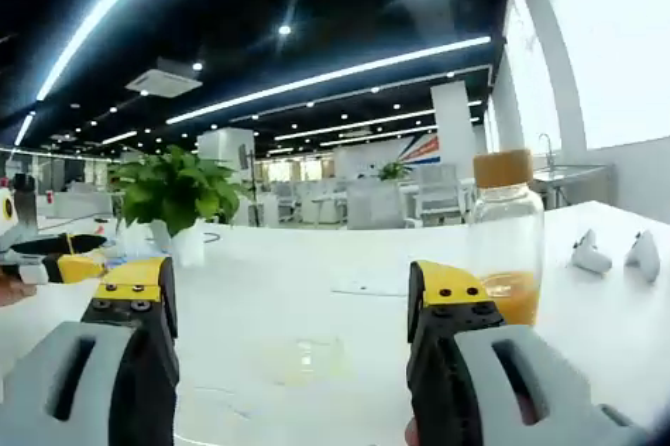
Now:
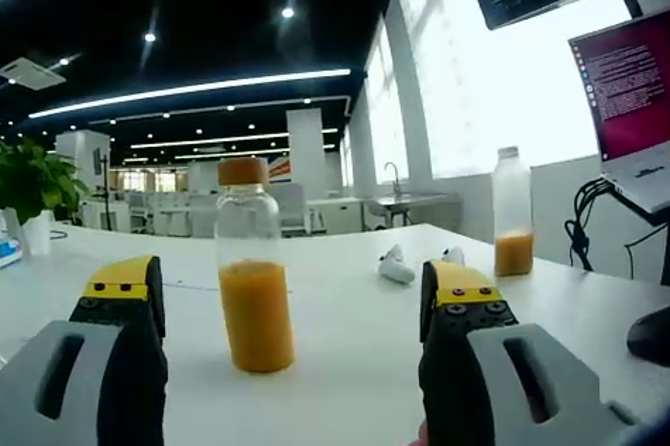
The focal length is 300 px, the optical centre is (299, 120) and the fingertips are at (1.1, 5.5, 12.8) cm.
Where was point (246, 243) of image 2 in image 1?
[515, 249]
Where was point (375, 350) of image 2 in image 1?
[590, 356]
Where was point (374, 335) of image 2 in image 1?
[583, 335]
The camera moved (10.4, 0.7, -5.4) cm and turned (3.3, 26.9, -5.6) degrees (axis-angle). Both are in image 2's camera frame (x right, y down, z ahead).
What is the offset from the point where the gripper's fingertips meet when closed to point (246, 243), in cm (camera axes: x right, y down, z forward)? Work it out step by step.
In image 1: (515, 249)
Lens distortion: too large to triangulate
Depth ≈ 25.3 cm
Right of the camera ≈ -4.8 cm
Down from the camera ≈ 11.2 cm
From the fingertips = (right, down, depth) − fingertips = (-4.8, 11.2, 25.3) − (1.1, 5.5, 12.8) = (-5.9, 5.7, 12.5) cm
Would closing now pinch that exact spot? no
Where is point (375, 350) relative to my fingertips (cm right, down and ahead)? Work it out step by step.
In image 1: (590, 356)
Lens distortion: too large to triangulate
Depth ≈ 24.2 cm
Right of the camera ≈ 8.2 cm
Down from the camera ≈ 24.6 cm
From the fingertips = (right, down, depth) − fingertips = (8.2, 24.6, 24.2) − (1.1, 5.5, 12.8) = (7.1, 19.1, 11.4) cm
Would closing now pinch that exact spot? no
